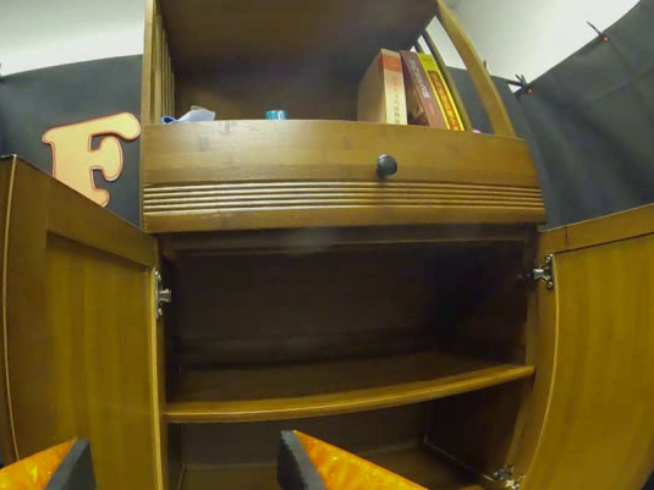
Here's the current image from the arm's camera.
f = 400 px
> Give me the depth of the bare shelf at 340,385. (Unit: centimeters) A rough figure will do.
~52 cm
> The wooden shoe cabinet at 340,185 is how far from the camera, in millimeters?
~459 mm
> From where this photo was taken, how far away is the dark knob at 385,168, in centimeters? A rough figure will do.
~47 cm
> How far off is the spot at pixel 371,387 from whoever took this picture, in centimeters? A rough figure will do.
~50 cm
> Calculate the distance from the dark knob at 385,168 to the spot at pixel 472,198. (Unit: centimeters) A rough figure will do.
~15 cm
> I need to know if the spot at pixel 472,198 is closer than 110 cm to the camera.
yes
